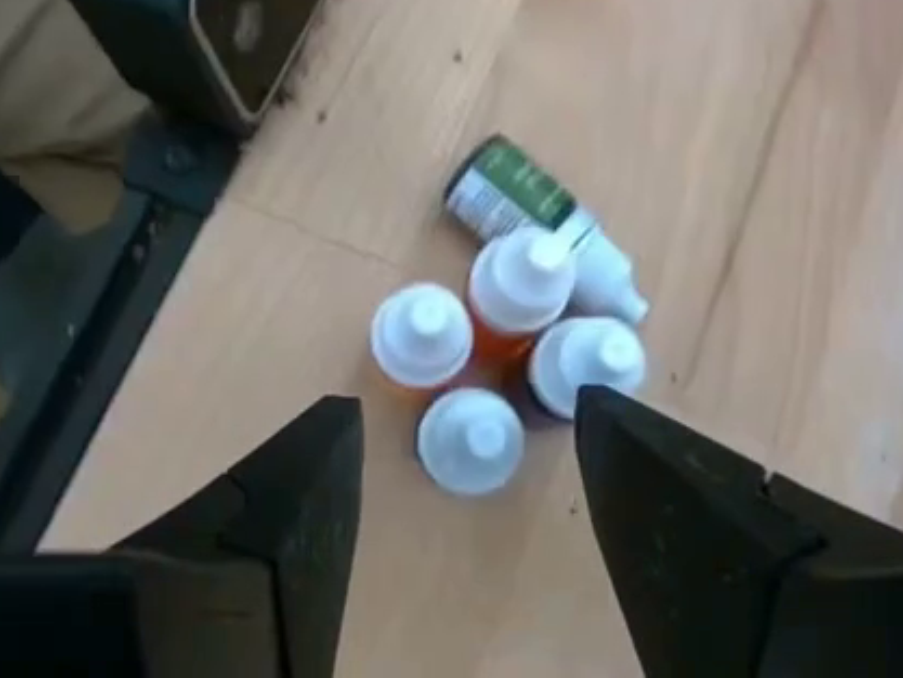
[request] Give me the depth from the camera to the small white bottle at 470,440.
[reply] 4.4 in
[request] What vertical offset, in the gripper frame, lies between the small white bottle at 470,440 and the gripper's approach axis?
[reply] Down by 0.2 in
